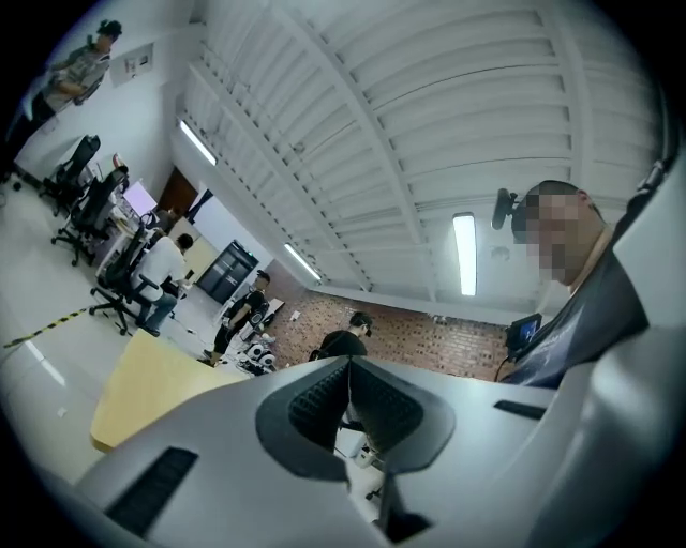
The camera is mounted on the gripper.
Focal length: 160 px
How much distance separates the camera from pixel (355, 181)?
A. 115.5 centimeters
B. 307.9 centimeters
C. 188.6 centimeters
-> C
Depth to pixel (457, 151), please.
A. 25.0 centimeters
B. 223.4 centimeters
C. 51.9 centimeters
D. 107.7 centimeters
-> D
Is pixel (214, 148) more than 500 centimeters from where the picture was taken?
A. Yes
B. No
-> B
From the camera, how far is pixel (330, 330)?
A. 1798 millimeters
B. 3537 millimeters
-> B
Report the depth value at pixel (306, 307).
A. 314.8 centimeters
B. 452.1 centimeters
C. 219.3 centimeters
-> B
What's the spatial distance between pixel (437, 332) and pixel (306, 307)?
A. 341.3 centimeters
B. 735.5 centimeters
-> A
